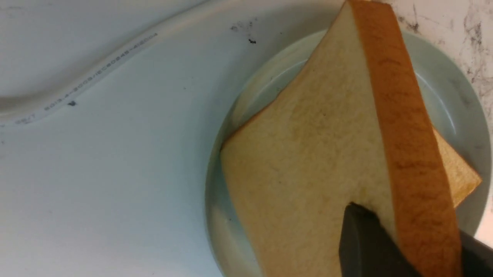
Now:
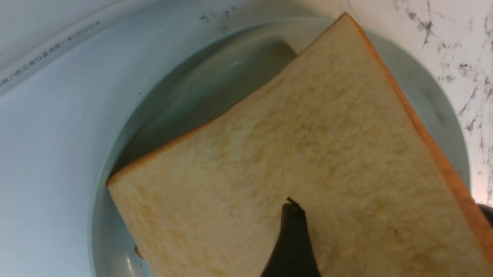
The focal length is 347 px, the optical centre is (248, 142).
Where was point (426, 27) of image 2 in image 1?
[414, 28]
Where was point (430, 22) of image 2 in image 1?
[416, 24]
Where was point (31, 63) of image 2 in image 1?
[107, 66]
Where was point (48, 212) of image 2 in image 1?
[118, 181]
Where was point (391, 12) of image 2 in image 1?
hidden
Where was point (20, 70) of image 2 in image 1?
[99, 72]
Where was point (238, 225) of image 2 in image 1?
[266, 180]
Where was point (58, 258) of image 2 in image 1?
[125, 218]
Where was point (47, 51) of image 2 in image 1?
[119, 57]
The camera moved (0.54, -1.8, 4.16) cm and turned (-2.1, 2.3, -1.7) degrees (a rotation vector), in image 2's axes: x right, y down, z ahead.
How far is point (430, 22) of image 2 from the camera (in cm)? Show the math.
In image 1: (416, 24)
Lens distortion: small
With the camera's turn undone = (416, 24) rotated by (2.1, -2.3, 1.7) degrees = (405, 17)
Shift in x = 405 − 430 = -25 px
Pixels from centre = 405 − 248 = 157 px
Depth = (focal length × move right − pixels from centre × move ahead) / shift = (347 × 0.54 − 157 × 4.16) / (-25) = (187.38 − 653.12) / (-25) = -465.74 / (-25) = 18.6 cm
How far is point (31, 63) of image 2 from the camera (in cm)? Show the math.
In image 1: (107, 66)
Lens distortion: small
With the camera's turn undone = (107, 66) rotated by (2.1, -2.3, 1.7) degrees = (92, 47)
Shift in x = 92 − 31 = 61 px
Pixels from centre = 92 − 248 = -156 px
Depth = (focal length × move right − pixels from centre × move ahead) / shift = (347 × 0.54 − (-156) × 4.16) / 61 = (187.38 − (-648.96)) / 61 = 836.34 / 61 = 13.7 cm
